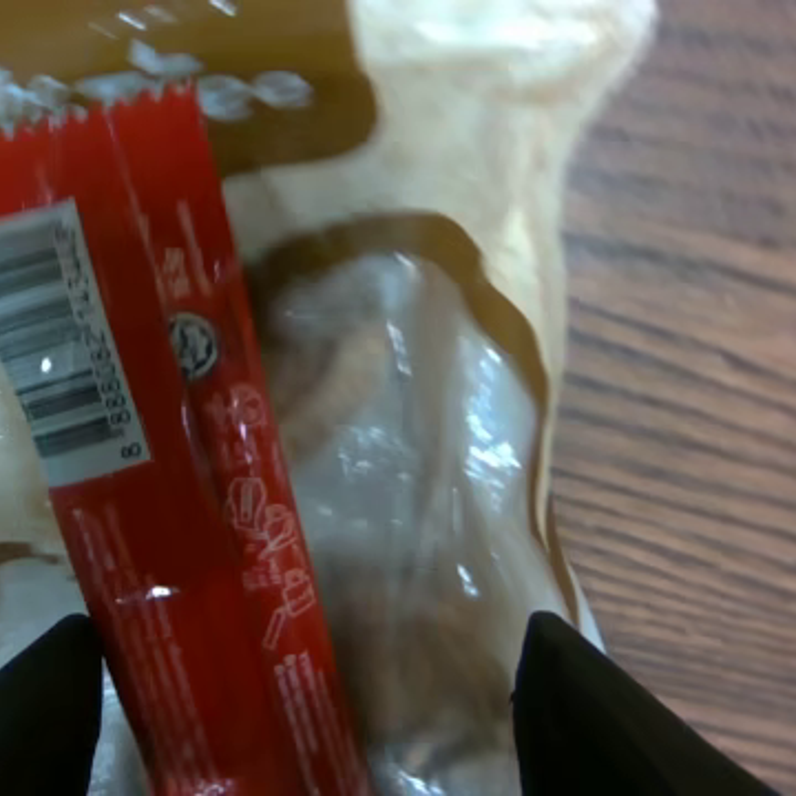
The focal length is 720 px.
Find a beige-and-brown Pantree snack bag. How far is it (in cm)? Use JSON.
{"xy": [396, 111], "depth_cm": 11.3}
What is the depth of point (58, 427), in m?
0.082
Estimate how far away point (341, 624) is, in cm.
12.3
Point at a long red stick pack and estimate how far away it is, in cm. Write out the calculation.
Location: (82, 217)
Endpoints: (52, 495), (277, 438)
Apparent size = √((277 - 52)² + (495 - 438)²) = 232 px
True size ≈ 2.7 cm
Depth = focal length · true size / apparent size = 720 · 2.7 / 232 = 8.4 cm
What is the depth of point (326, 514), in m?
0.120
